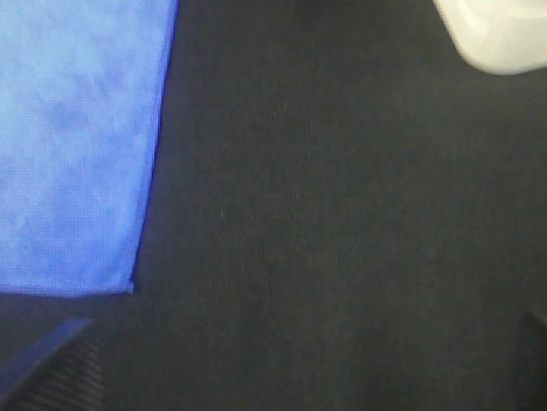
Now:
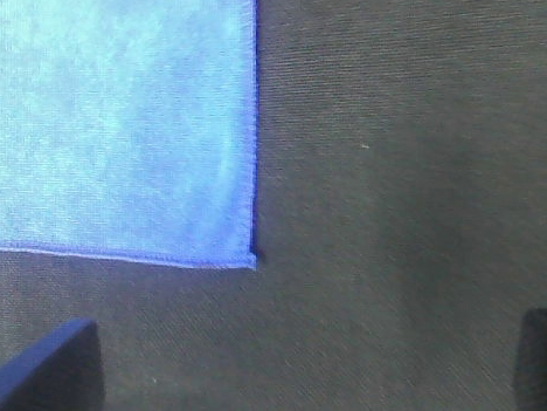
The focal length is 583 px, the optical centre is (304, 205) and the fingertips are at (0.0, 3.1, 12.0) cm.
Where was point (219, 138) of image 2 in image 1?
[118, 207]
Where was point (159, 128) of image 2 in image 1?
[73, 199]
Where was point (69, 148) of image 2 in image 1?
out of view
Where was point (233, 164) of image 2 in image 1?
[126, 224]
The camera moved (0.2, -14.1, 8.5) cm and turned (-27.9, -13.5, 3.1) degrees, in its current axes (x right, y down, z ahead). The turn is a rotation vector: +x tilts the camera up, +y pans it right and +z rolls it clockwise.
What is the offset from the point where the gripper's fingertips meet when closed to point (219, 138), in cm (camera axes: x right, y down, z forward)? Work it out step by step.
Match in image 1: (118, 207)
Lens distortion: small
With the camera's turn undone = (118, 207) rotated by (27.9, 13.5, -3.1) degrees = (243, -87)
Shift in y = -87 - 138 = -225 px
Pixels from centre = -87 - 205 = -292 px
Depth = (focal length * move down - pixels from centre * move ahead) / shift = (583 * (-14.1) - (-292) * 8.5) / (-225) = (-8220.3 - (-2482)) / (-225) = -5738.3 / (-225) = 25.5 cm
Right of the camera = (x - centre x) * depth / focal length = (219 - 304) * 25.5 / 583 = -3.7 cm
Down from the camera = (y - centre y) * depth / focal length = (138 - 205) * 25.5 / 583 = -2.9 cm
Offset = (right, down, depth) - fingertips = (-3.7, -2.9, 25.5) - (0.0, 3.1, 12.0) = (-3.7, -6.0, 13.5) cm
Is that point where the fingertips would close? no
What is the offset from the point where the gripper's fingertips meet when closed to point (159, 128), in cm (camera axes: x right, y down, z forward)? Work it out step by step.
Match in image 1: (73, 199)
Lens distortion: small
With the camera's turn undone = (73, 199) rotated by (27.9, 13.5, -3.1) degrees = (196, -91)
Shift in y = -91 - 128 = -219 px
Pixels from centre = -91 - 205 = -296 px
Depth = (focal length * move down - pixels from centre * move ahead) / shift = (583 * (-14.1) - (-296) * 8.5) / (-219) = (-8220.3 - (-2516)) / (-219) = -5704.3 / (-219) = 26.0 cm
Right of the camera = (x - centre x) * depth / focal length = (159 - 304) * 26.0 / 583 = -6.5 cm
Down from the camera = (y - centre y) * depth / focal length = (128 - 205) * 26.0 / 583 = -3.4 cm
Offset = (right, down, depth) - fingertips = (-6.5, -3.4, 26.0) - (0.0, 3.1, 12.0) = (-6.5, -6.5, 14.0) cm
Is that point where the fingertips would close? no
